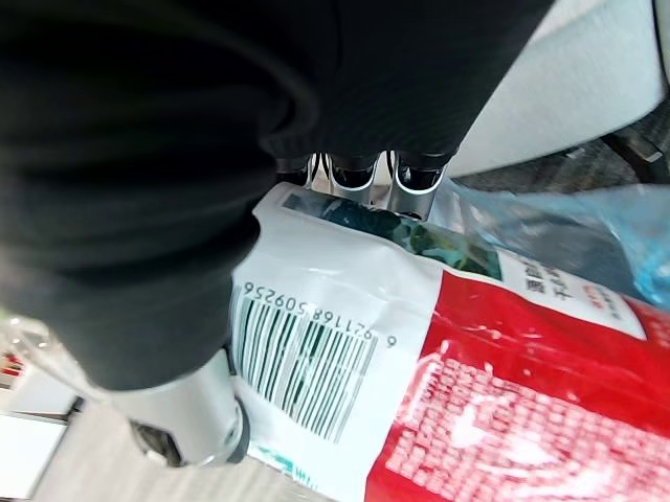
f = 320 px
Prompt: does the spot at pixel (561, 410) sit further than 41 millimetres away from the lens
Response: yes

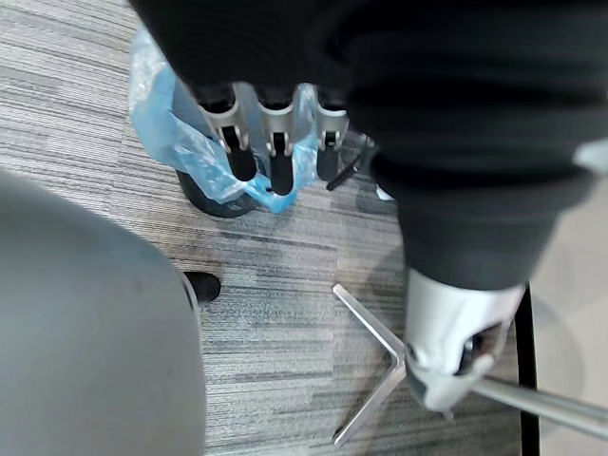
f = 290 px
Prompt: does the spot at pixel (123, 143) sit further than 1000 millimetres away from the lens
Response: no

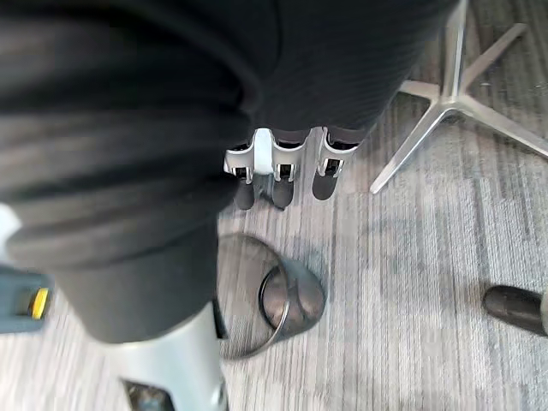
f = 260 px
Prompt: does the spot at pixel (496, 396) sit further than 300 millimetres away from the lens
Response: yes

